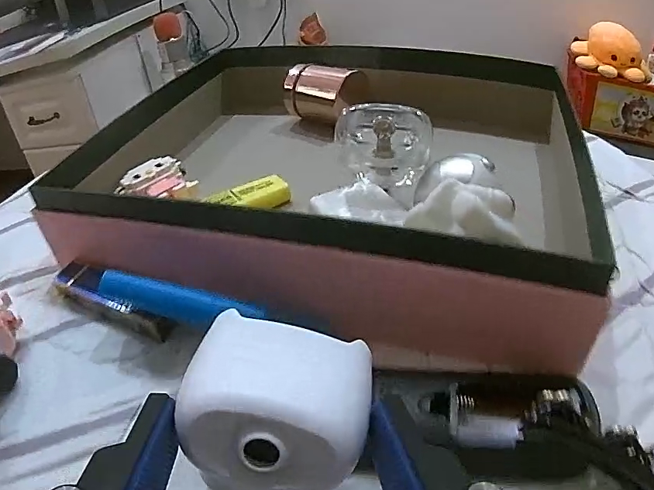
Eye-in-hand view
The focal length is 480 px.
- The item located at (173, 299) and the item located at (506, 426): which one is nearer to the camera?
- The item located at (506, 426).
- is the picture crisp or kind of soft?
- it's a bit soft and grainy, with fine details smudged.
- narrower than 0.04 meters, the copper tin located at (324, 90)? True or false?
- False.
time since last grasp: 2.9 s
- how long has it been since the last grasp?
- 2.9 seconds
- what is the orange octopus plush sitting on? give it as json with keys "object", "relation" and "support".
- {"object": "orange octopus plush", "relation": "on", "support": "red box"}
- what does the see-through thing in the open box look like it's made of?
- it looks like clear glass or clear plastic.
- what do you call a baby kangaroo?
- a joey
